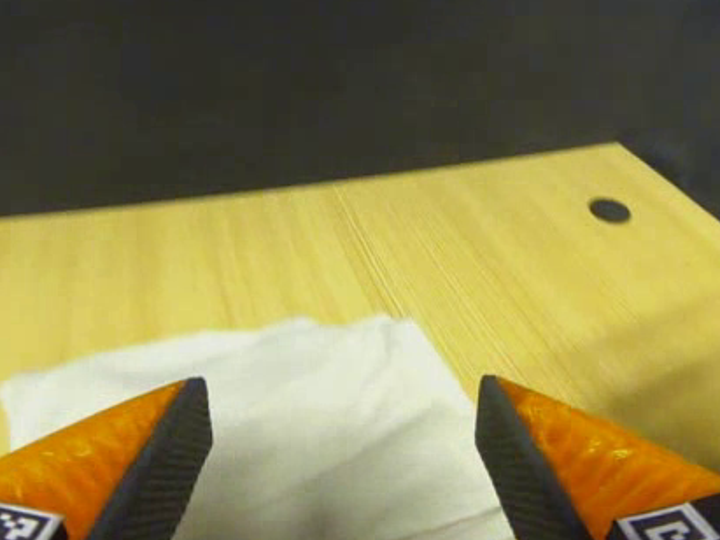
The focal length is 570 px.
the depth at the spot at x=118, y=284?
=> 0.495 metres
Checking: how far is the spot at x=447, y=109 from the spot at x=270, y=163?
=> 0.197 metres
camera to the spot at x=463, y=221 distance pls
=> 0.595 metres
